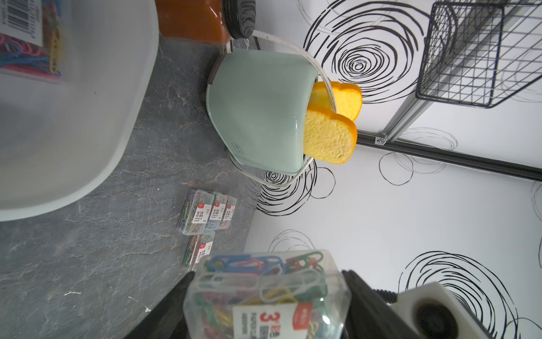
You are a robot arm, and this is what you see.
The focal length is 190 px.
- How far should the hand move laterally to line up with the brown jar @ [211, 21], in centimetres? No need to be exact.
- Left by 5 centimetres.
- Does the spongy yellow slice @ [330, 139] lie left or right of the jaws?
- Right.
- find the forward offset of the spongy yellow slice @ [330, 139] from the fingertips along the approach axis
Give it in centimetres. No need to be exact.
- Approximately 22 centimetres.
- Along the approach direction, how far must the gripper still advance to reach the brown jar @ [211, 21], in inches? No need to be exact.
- Approximately 6 inches.
